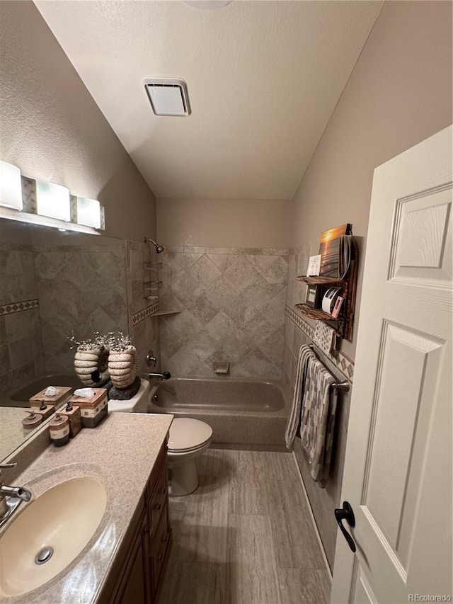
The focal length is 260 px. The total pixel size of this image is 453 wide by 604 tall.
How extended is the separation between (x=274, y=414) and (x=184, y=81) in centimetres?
253

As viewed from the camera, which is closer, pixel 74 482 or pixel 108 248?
pixel 74 482

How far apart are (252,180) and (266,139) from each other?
583mm

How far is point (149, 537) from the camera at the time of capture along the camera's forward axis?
112 cm

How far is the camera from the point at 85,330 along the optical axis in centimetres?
167

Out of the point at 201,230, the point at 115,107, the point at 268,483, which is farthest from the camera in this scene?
the point at 201,230

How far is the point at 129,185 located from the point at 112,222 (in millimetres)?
454

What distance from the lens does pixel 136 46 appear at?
1.22 meters

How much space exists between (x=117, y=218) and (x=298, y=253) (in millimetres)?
1601

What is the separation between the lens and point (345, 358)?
1.32 metres

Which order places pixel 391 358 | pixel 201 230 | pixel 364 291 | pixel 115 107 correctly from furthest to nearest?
pixel 201 230
pixel 115 107
pixel 364 291
pixel 391 358

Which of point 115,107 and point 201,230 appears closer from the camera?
point 115,107

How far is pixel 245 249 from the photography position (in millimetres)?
2887

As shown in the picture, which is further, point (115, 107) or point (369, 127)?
point (115, 107)

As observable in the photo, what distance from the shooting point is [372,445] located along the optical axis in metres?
0.75

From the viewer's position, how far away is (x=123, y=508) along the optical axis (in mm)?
888

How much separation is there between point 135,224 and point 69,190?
3.25 feet

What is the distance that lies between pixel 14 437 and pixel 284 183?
105 inches

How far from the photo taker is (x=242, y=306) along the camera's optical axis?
9.70 feet

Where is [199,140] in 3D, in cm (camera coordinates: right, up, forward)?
(-20, 121, 191)

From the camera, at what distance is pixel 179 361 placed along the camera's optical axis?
306 cm

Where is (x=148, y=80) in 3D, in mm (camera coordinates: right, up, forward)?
(-415, 1187, 1370)

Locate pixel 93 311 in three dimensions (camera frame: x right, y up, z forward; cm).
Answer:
(-91, -7, 175)
